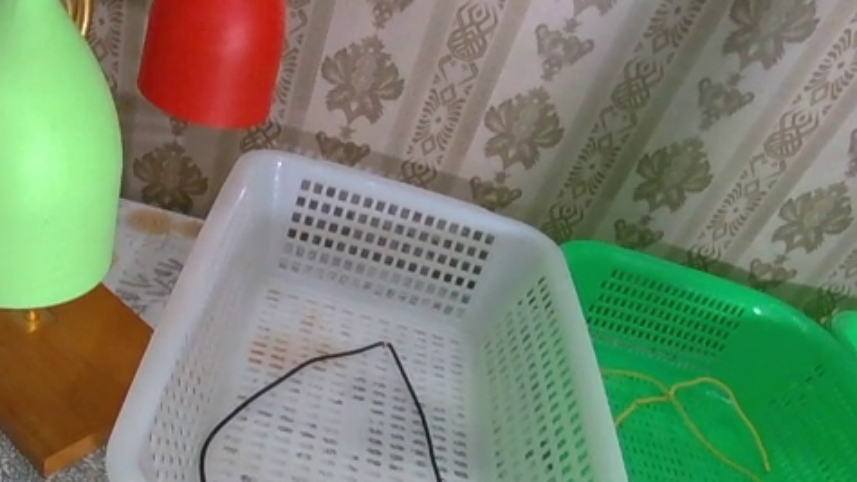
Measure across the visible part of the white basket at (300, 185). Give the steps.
True size ≈ 27.0 cm
Edges: (148, 350), (609, 414)
Size in the image = √((609 − 148)² + (414 − 350)²) = 465 px
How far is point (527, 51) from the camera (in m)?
0.550
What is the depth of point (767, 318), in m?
0.611
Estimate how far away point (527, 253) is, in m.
0.564
